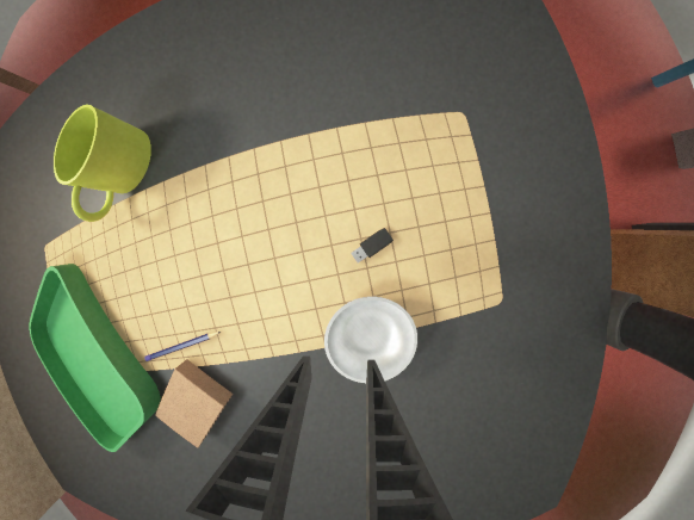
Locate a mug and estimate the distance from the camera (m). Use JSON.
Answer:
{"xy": [106, 159], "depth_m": 0.201}

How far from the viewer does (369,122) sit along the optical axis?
0.267 metres

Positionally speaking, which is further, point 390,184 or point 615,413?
point 615,413

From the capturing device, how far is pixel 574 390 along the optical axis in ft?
0.957

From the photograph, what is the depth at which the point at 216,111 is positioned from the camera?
0.877 feet

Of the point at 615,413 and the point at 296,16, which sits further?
the point at 615,413

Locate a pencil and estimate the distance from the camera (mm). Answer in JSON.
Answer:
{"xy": [180, 346], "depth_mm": 280}

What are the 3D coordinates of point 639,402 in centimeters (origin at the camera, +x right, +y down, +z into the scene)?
(242.0, 118.4, 120.4)

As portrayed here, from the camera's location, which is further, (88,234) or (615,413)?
(615,413)

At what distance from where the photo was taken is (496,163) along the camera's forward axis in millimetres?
270

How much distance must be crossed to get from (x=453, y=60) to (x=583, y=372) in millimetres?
463

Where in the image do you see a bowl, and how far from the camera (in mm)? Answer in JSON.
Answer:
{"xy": [370, 338], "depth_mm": 280}

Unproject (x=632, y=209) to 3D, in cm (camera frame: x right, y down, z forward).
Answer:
(177.0, -33.0, 109.4)

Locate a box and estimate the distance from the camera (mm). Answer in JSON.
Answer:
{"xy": [192, 402], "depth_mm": 261}

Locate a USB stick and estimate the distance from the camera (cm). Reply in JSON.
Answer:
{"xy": [372, 245], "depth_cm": 26.9}

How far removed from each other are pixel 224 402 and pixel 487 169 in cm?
38.6

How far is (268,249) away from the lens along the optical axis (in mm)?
278

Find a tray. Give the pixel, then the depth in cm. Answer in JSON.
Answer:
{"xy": [85, 360], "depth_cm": 28.9}

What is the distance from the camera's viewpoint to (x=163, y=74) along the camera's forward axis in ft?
0.861

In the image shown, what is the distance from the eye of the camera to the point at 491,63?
0.260m

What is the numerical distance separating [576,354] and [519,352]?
11.3 cm

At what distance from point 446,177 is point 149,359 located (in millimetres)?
410

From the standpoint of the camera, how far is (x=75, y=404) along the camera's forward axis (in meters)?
0.266
